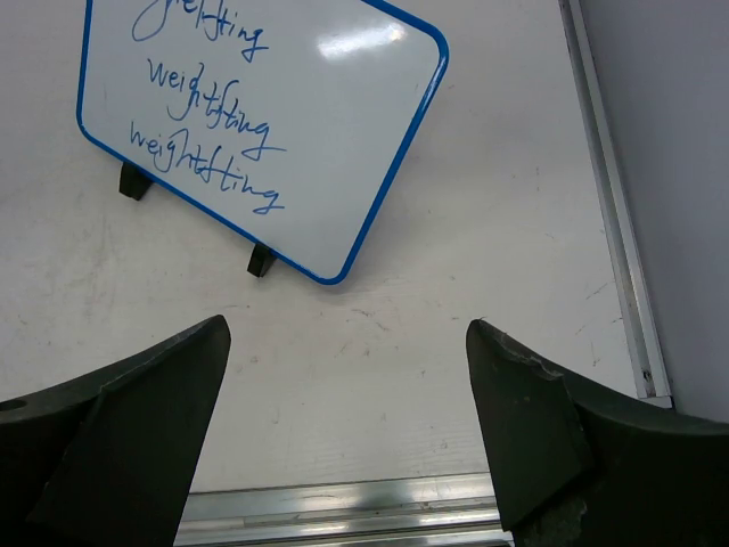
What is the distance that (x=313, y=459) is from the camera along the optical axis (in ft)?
1.24

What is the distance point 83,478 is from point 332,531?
1.113 ft

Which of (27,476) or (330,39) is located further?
(330,39)

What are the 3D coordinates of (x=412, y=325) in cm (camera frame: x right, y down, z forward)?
(4.3, 4.0, 39.8)

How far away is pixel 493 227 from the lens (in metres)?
0.41

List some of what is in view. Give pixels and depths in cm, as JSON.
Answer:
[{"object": "whiteboard", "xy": [262, 114], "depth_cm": 34.6}]

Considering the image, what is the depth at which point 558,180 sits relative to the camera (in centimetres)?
42.3

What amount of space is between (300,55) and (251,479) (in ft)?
1.11

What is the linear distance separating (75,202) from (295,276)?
23.1 centimetres

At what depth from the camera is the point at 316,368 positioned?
15.42 inches

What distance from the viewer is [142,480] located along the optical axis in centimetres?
9.3

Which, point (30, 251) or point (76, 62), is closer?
point (30, 251)

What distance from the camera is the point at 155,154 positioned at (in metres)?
0.40

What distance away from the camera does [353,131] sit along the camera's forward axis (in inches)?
12.80

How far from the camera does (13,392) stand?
1.292 ft

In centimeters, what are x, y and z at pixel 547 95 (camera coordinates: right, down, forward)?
(18.2, -18.4, 44.1)

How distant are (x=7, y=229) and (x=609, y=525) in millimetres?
531

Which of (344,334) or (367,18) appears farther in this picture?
(344,334)
